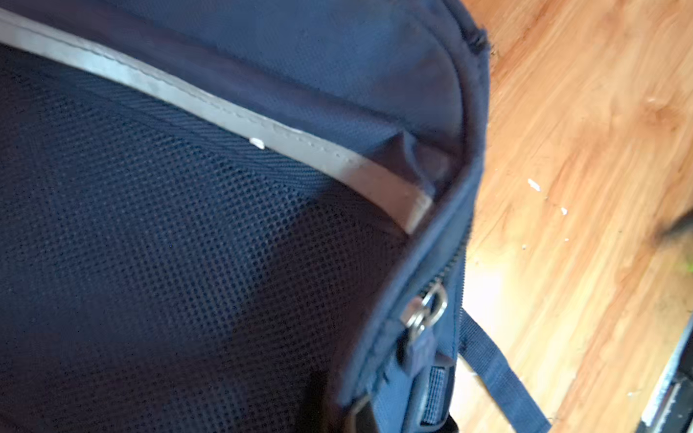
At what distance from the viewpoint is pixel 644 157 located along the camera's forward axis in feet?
0.989

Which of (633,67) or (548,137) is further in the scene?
(633,67)

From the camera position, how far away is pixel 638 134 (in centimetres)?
30.1

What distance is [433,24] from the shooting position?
8.5cm

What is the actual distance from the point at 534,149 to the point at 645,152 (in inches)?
4.49

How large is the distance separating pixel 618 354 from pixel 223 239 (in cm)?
33.9

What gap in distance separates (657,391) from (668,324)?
5.3 cm

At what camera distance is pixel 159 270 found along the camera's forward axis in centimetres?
9.3

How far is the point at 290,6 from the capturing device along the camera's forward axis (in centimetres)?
8.9

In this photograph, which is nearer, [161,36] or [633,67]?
[161,36]

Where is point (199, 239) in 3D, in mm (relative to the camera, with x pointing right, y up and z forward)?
(-42, -6, 93)

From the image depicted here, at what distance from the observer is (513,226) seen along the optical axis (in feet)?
0.881

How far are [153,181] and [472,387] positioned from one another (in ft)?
0.837

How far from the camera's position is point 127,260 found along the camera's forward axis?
93 millimetres

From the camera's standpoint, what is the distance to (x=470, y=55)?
8.4 cm

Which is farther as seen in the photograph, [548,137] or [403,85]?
[548,137]

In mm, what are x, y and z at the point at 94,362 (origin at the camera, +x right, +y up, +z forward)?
(-72, -39, 93)

